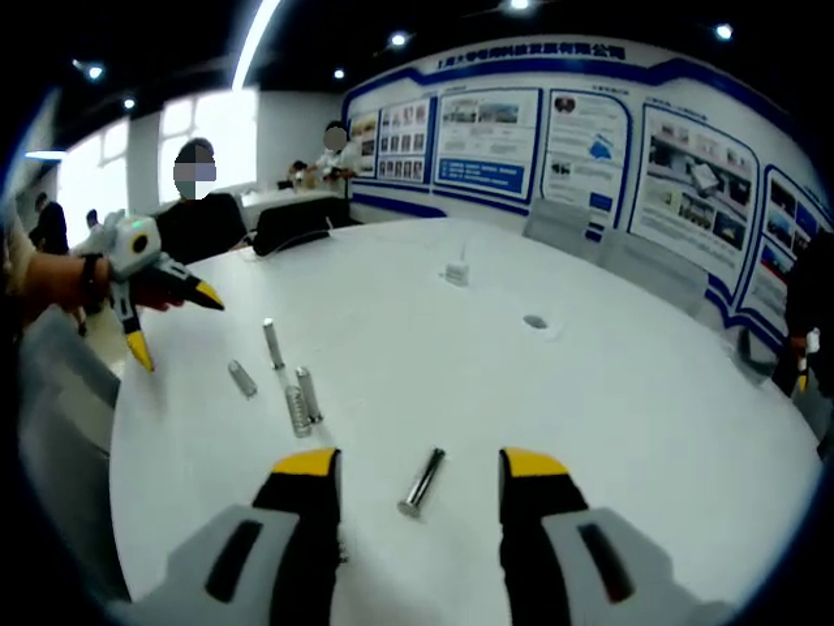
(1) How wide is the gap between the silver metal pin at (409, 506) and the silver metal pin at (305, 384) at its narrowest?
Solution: Roughly 9.8 cm.
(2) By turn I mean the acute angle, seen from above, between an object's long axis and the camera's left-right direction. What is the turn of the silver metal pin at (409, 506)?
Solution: Roughly 68°.
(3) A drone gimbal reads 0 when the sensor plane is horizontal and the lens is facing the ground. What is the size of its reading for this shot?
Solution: Roughly 60°.
